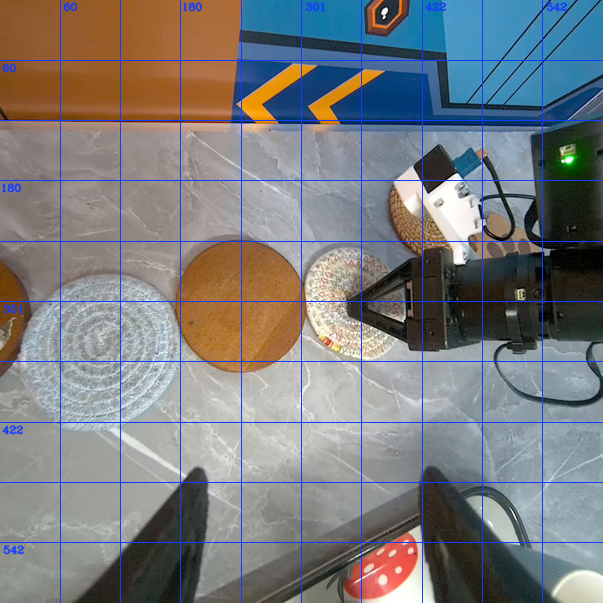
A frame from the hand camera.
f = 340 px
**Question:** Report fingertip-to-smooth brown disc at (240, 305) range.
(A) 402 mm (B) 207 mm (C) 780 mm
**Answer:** (B)

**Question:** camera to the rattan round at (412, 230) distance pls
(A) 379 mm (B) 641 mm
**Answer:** (A)

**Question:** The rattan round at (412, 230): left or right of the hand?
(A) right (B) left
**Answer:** (A)

